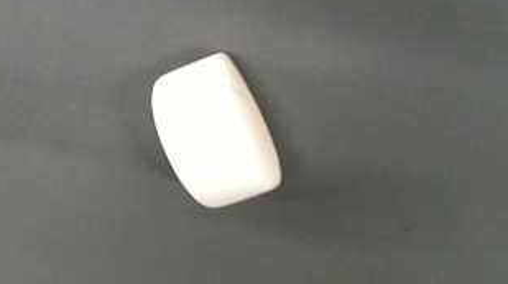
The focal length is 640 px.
Question: For my lab report, what is the width of the bun? Answer in centimeters.
Answer: Just about 4.2 centimeters.

Question: How far does the camera sit from the bun? Answer in centimeters.
Answer: The camera is 25.2 centimeters from the bun.

